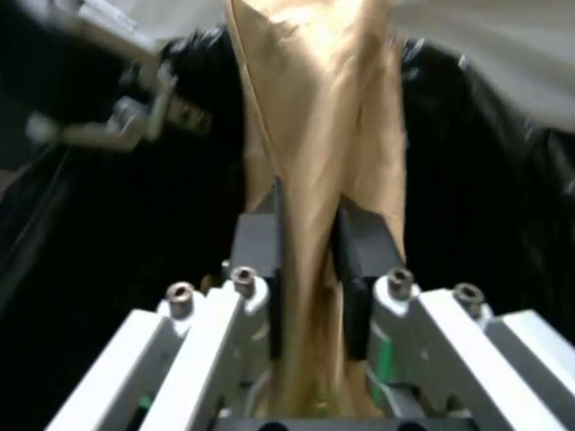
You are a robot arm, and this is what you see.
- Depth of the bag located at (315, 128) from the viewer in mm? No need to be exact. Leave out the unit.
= 106
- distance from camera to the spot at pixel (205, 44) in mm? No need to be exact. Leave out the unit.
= 167
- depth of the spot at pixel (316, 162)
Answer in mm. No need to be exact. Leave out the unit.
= 107
